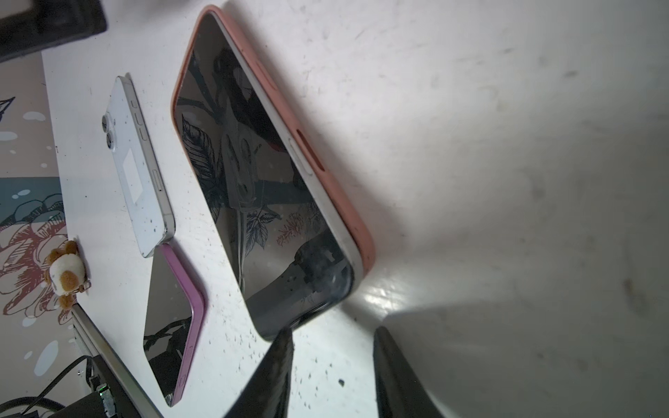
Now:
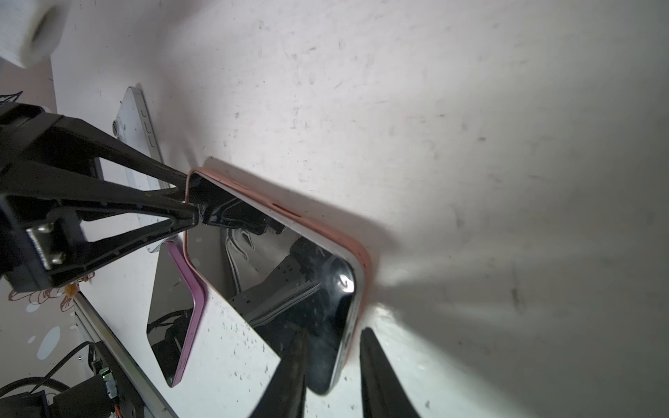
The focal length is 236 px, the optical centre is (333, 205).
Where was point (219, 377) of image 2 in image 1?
[222, 396]
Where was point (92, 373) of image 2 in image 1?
[89, 390]
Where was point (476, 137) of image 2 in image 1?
[562, 72]
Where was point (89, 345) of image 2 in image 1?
[87, 359]
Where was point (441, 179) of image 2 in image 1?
[509, 137]
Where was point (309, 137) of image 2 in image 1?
[323, 104]
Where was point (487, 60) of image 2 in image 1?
out of view
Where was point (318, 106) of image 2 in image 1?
[334, 64]
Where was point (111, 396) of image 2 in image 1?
[109, 415]
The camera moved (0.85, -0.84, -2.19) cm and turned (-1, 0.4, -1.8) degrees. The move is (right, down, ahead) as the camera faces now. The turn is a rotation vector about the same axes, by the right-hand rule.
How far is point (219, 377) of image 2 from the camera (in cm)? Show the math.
Match in image 1: (222, 396)
Lens distortion: small, but non-square pixels can throw off triangulation
Depth ~ 20.0 cm
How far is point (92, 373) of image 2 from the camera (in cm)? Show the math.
Match in image 1: (89, 390)
Lens distortion: small, but non-square pixels can throw off triangulation
Depth ~ 42.1 cm
